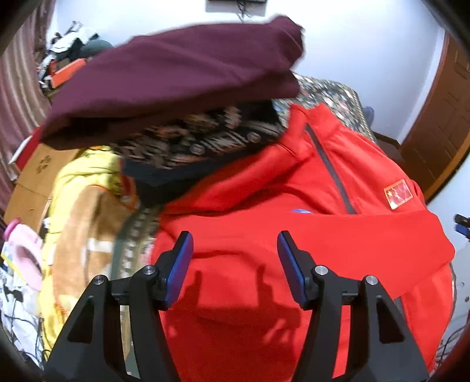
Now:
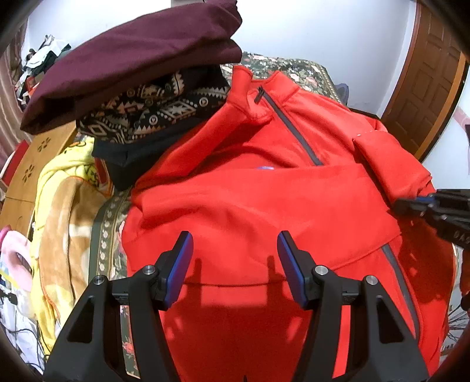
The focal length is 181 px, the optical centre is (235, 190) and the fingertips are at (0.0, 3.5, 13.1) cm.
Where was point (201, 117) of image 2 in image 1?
[247, 151]
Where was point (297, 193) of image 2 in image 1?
[330, 242]
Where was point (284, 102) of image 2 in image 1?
[326, 140]
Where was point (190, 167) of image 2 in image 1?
[229, 202]
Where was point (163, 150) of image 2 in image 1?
[201, 177]
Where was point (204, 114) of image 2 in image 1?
[251, 149]
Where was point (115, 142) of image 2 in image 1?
[149, 164]
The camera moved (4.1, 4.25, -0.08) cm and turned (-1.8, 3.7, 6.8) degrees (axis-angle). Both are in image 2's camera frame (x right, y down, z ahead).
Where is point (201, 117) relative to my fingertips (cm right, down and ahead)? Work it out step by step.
Same point in image 1: (247, 151)
Lens distortion: too large to triangulate
Estimated depth ~ 23.3 cm
Right of the camera ~ -4.8 cm
Down from the camera ~ -10.2 cm
Offset = (right, down, depth) - fingertips = (-4.8, -10.2, 23.3) - (0.0, 3.5, 13.1) = (-4.8, -13.7, 10.2) cm
Is that point where the fingertips would close? no
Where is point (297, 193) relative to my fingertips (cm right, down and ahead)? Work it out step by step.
Same point in image 1: (330, 242)
Lens distortion: too large to triangulate
Estimated depth ~ 21.0 cm
Right of the camera ~ 7.5 cm
Down from the camera ~ 0.3 cm
Offset = (right, down, depth) - fingertips = (7.5, 0.3, 21.0) - (0.0, 3.5, 13.1) = (7.5, -3.2, 7.9) cm
Is that point where the fingertips would close? no
